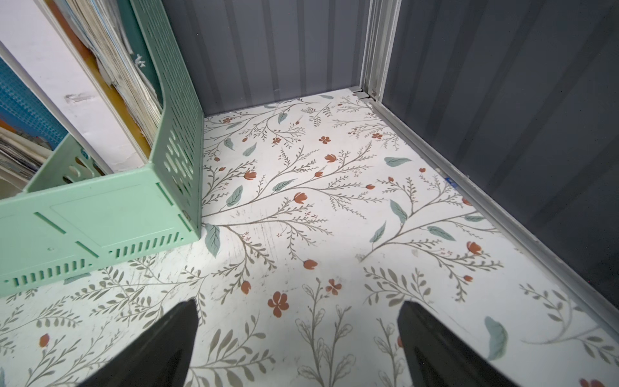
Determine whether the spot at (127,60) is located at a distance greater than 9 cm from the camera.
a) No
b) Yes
b)

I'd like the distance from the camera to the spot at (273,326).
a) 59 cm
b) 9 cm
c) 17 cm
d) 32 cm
c)

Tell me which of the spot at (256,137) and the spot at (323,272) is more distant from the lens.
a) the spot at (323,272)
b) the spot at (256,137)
b)

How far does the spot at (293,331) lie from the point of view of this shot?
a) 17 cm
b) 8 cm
a)

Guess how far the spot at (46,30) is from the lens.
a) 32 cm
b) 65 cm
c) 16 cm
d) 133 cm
c)

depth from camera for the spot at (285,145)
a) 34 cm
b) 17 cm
a)

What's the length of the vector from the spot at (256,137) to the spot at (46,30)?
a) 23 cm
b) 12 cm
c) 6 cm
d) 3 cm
a)

